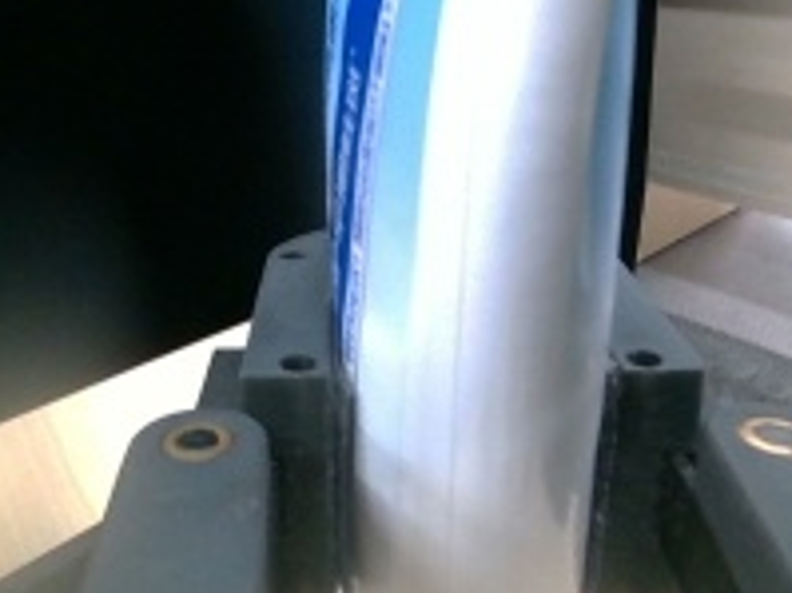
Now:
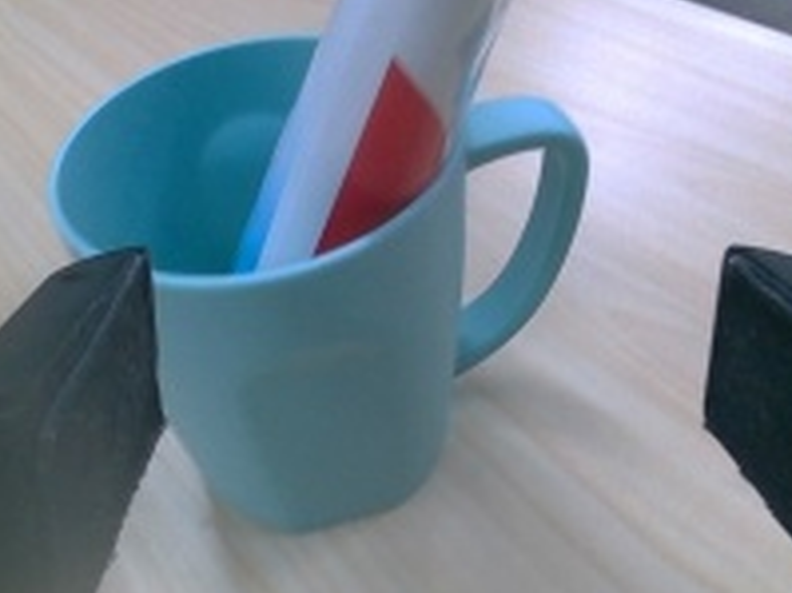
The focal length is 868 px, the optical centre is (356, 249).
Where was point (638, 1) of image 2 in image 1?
hidden
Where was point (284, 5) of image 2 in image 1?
hidden
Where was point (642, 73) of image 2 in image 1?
out of view
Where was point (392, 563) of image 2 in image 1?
out of view
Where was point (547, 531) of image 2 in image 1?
out of view
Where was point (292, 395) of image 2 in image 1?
out of view
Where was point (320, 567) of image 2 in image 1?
out of view
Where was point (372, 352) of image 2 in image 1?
out of view
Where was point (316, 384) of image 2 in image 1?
out of view
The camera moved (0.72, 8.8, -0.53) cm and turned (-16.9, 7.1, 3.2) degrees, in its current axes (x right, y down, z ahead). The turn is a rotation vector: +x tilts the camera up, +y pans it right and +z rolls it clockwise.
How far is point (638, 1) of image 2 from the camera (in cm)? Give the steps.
Same point in image 1: hidden, so can't triangulate
Depth by eye ≈ 40.6 cm
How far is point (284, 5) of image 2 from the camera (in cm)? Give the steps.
Same point in image 1: hidden, so can't triangulate
Depth by eye ≈ 44.3 cm
